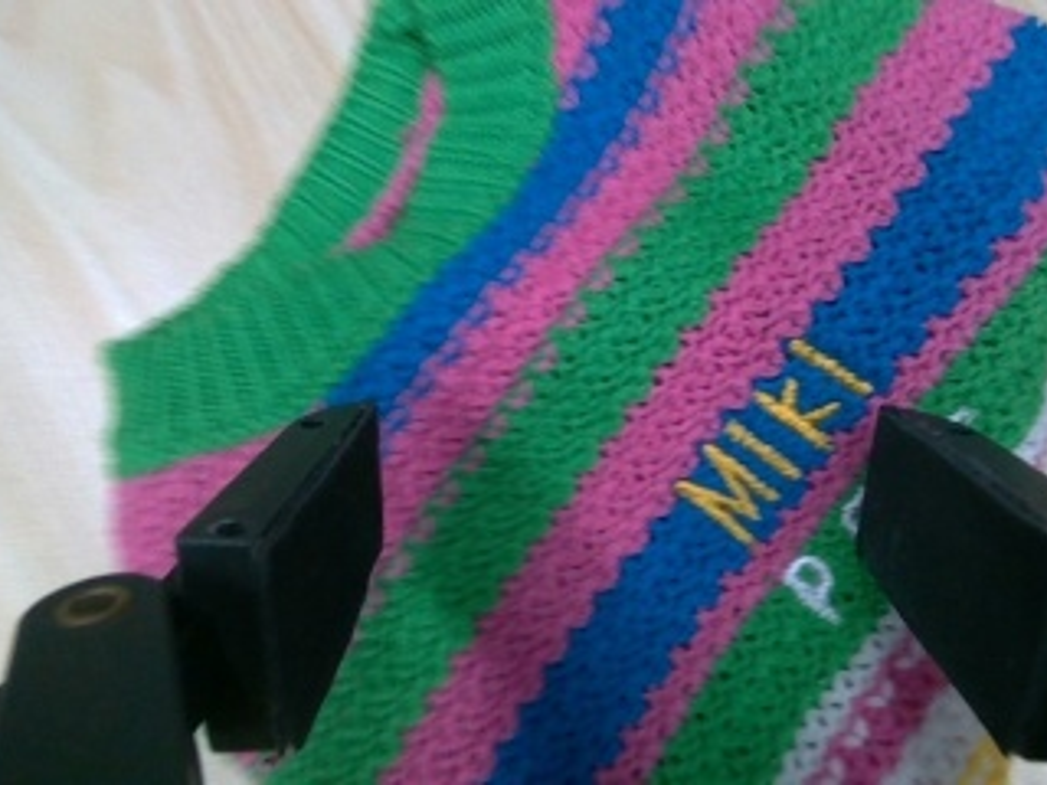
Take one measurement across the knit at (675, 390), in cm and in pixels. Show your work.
Actual size ≈ 13.3 cm
Edge pixels: (119, 390), (1045, 390)
Apparent size = 1045 − 119 = 926 px
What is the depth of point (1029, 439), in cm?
9.1
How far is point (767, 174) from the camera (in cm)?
11.5
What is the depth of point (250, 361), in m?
0.106
